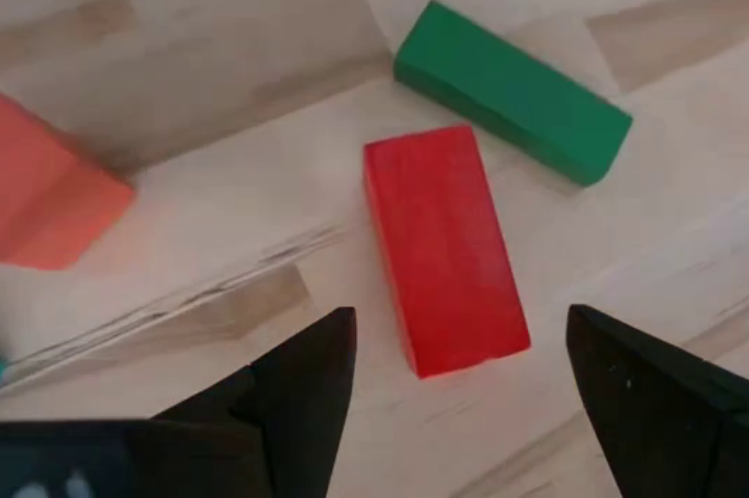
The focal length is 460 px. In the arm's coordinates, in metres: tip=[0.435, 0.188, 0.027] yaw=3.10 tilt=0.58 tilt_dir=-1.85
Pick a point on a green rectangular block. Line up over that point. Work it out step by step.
Green rectangular block: at (511, 89)
Where the gripper would land: (464, 324)
Error right in the image ~ 0.017 m
Error up in the image ~ 0.071 m
Image right, in the arm's axes = (cos(yaw), sin(yaw)) = (cos(3.10), sin(3.10)) = (-0.999, 0.042)
Image up, in the arm's axes = (-sin(yaw), cos(yaw)) = (-0.042, -0.999)
Move = error right * image right + error up * image up = 0.017 * (-0.999, 0.042) + 0.071 * (-0.042, -0.999) = (-0.020, -0.070) m
Goal = tip + move = (0.435, 0.188) + (-0.020, -0.070) = (0.415, 0.118) m
Distance to move = sqrt((-0.020)**2 + (-0.070)**2) = 0.073 m
Already lined up (within 0.02 m)? 0.073 >= 0.02, so no
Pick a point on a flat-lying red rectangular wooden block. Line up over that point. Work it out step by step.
Flat-lying red rectangular wooden block: at (444, 248)
Where the gripper would land: (464, 324)
Error right in the image ~ -0.006 m
Error up in the image ~ 0.019 m
Image right, in the arm's axes = (cos(yaw), sin(yaw)) = (cos(3.10), sin(3.10)) = (-0.999, 0.042)
Image up, in the arm's axes = (-sin(yaw), cos(yaw)) = (-0.042, -0.999)
Move = error right * image right + error up * image up = -0.006 * (-0.999, 0.042) + 0.019 * (-0.042, -0.999) = (0.005, -0.019) m
Goal = tip + move = (0.435, 0.188) + (0.005, -0.019) = (0.440, 0.169) m
Distance to move = sqrt(0.005**2 + (-0.019)**2) = 0.01965 m
Already lined up (within 0.02 m)? 0.01965 < 0.02, so yes
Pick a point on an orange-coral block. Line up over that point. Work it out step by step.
Orange-coral block: at (28, 182)
Where the gripper would land: (464, 324)
Error right in the image ~ -0.100 m
Error up in the image ~ 0.030 m
Image right, in the arm's axes = (cos(yaw), sin(yaw)) = (cos(3.10), sin(3.10)) = (-0.999, 0.042)
Image up, in the arm's axes = (-sin(yaw), cos(yaw)) = (-0.042, -0.999)
Move = error right * image right + error up * image up = -0.100 * (-0.999, 0.042) + 0.030 * (-0.042, -0.999) = (0.099, -0.034) m
Goal = tip + move = (0.435, 0.188) + (0.099, -0.034) = (0.534, 0.154) m
Distance to move = sqrt(0.099**2 + (-0.034)**2) = 0.105 m
Already lined up (within 0.02 m)? 0.105 >= 0.02, so no
